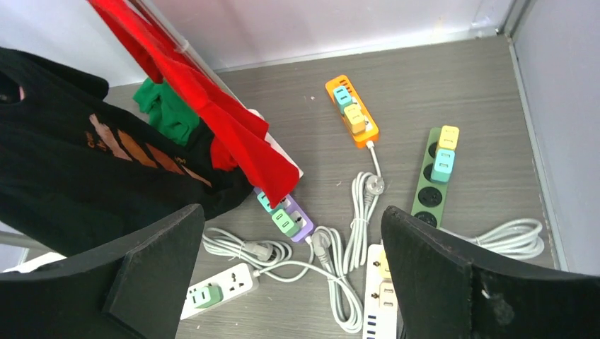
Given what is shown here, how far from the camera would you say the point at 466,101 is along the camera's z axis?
0.58 metres

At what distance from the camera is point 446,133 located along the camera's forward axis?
49.2 cm

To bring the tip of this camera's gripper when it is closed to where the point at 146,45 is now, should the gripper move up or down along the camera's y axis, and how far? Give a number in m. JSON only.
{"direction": "up", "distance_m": 0.132}

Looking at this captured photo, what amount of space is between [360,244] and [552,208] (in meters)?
0.31

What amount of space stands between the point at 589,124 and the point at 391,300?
36.3 centimetres

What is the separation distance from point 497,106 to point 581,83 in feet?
0.49

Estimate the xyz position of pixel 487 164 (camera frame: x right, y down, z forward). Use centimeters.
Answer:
(33.7, -1.6, 53.3)

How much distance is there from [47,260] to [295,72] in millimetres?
724

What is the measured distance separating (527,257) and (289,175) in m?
0.38

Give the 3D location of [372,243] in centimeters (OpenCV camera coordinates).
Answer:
(13.3, 12.2, 53.3)

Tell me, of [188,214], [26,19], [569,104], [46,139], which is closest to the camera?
[188,214]

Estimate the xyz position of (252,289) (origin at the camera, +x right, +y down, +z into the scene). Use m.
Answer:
(-0.081, 0.214, 0.560)

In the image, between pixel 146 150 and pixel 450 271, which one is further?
pixel 146 150

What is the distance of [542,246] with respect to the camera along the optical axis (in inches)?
18.07

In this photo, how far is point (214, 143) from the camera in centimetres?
54.8

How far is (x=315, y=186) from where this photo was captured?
1.983ft

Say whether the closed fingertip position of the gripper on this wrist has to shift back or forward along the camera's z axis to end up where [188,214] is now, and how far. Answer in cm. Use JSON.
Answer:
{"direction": "back", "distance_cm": 2.0}

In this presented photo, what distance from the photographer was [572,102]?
433 millimetres

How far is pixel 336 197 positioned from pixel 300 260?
0.14 meters

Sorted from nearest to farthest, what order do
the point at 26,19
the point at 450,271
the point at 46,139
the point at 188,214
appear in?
1. the point at 450,271
2. the point at 188,214
3. the point at 46,139
4. the point at 26,19

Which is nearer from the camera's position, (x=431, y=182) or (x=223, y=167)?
(x=431, y=182)

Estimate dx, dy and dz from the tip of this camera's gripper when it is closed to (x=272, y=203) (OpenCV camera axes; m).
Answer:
(-0.032, 0.027, 0.315)

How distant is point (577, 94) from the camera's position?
0.42m

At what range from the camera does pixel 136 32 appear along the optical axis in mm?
272

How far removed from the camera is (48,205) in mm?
324

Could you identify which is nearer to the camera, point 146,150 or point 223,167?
point 146,150

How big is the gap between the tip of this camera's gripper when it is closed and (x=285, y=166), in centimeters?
31.6
